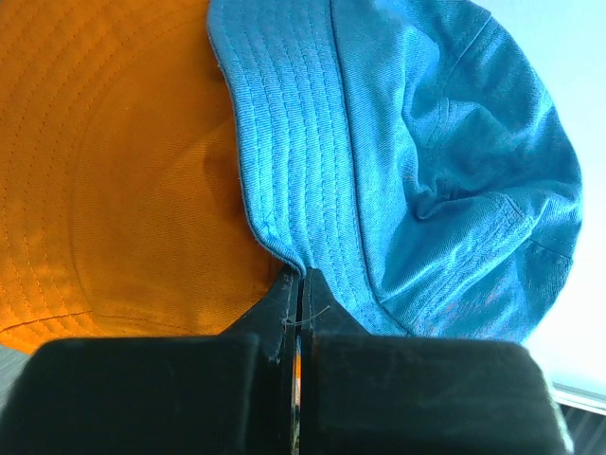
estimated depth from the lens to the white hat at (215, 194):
No white hat visible
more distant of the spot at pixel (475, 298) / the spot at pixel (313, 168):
The spot at pixel (475, 298)
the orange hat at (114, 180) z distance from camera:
14.1 cm
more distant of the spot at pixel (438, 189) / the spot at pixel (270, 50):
The spot at pixel (438, 189)
